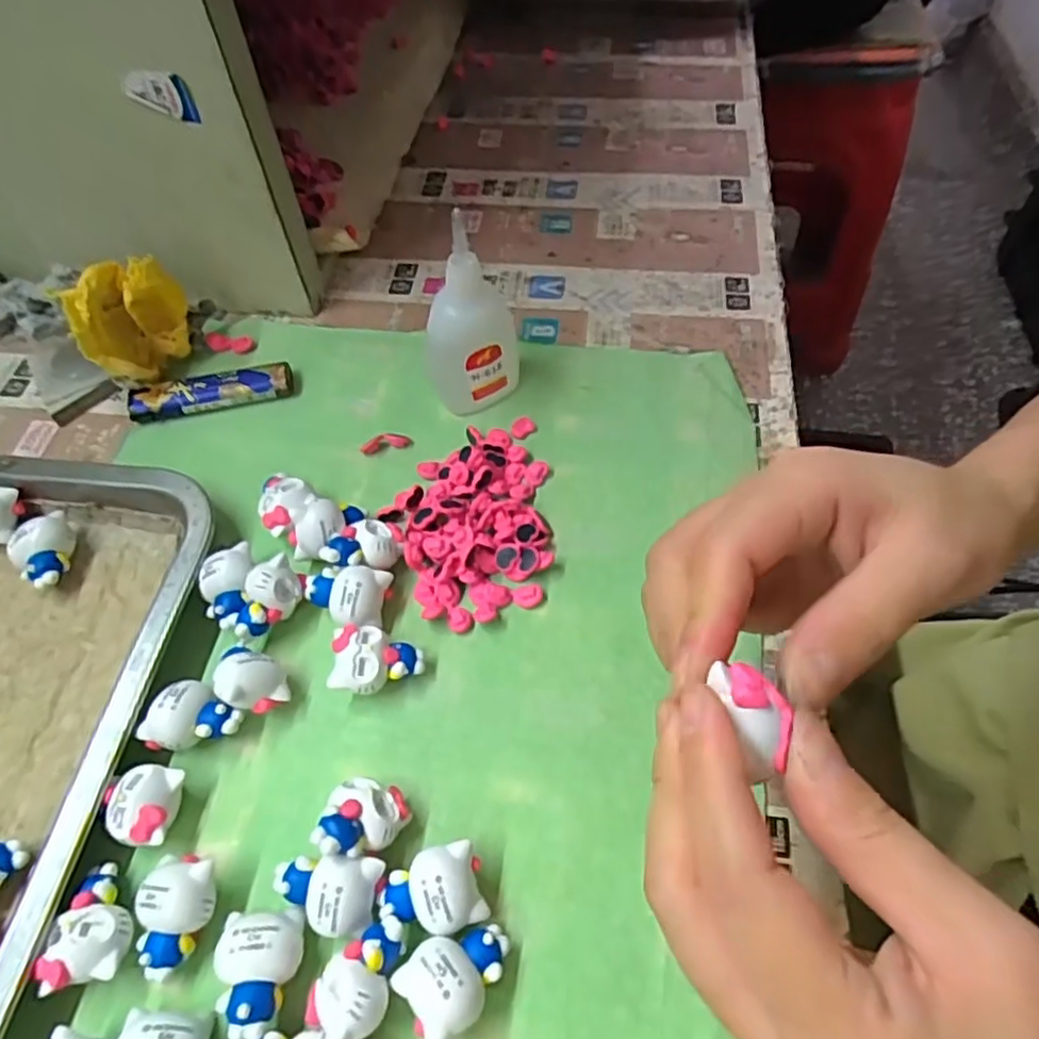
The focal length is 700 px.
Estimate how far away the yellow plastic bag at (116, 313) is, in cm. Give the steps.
Edge pixels: (58, 302), (188, 303)
True size ~ 6.3 cm
Size in the image = sqrt((188 - 58)**2 + (303 - 302)**2) = 130 px
Depth = focal length * true size / size in the image = 700 * 6.3 / 130 = 33.9 cm
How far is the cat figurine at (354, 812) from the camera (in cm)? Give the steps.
Edge pixels: (318, 818), (411, 818)
True size ~ 3.1 cm
Size in the image = 411 - 318 = 93 px
Depth = focal length * true size / size in the image = 700 * 3.1 / 93 = 23.3 cm
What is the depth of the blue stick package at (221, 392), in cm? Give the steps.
Edge pixels: (127, 408), (293, 378)
True size ~ 8.6 cm
Size in the image = sqrt((293 - 127)**2 + (408 - 378)**2) = 169 px
Depth = focal length * true size / size in the image = 700 * 8.6 / 169 = 35.6 cm
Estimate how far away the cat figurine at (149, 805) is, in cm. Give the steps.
Edge pixels: (144, 763), (144, 847)
True size ~ 2.9 cm
Size in the image = 847 - 763 = 84 px
Depth = focal length * true size / size in the image = 700 * 2.9 / 84 = 24.2 cm
